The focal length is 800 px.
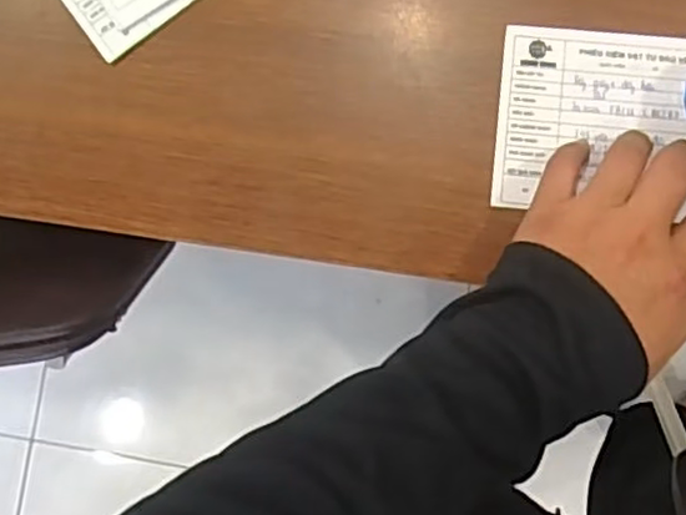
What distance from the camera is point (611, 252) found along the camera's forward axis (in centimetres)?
35.2

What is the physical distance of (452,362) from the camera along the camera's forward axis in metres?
0.333

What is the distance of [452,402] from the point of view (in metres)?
0.321

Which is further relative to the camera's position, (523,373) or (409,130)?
(409,130)

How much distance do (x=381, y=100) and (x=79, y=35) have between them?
0.174 meters

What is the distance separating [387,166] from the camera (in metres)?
0.432

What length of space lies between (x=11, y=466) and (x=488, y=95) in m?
1.072

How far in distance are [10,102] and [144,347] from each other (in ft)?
2.683

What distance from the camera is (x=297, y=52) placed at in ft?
1.422

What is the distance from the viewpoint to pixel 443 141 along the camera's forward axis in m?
0.423

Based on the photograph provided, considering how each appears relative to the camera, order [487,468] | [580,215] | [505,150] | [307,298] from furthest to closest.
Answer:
[307,298] > [505,150] > [580,215] > [487,468]

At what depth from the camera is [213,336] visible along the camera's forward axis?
1254 millimetres

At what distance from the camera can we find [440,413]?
318mm

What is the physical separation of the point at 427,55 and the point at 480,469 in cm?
21.5

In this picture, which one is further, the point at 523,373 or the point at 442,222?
the point at 442,222

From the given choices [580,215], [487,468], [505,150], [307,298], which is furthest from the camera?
[307,298]

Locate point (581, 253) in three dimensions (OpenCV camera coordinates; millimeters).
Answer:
(109, -2, 356)

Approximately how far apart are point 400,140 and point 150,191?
0.465 feet

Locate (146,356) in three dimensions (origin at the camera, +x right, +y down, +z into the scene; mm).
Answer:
(-283, 137, 1246)

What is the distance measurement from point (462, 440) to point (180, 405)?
3.287 feet

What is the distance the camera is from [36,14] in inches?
17.81

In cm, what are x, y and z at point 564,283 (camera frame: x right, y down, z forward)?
(9.9, 1.1, 35.2)

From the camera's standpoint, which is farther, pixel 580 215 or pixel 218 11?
pixel 218 11
